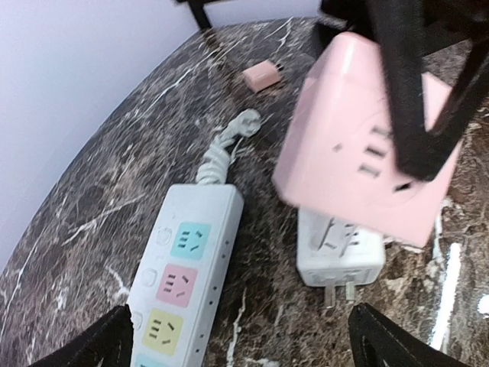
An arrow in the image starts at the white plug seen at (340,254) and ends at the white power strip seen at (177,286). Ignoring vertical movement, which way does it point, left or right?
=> Left.
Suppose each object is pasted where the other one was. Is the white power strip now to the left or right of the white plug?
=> Right.
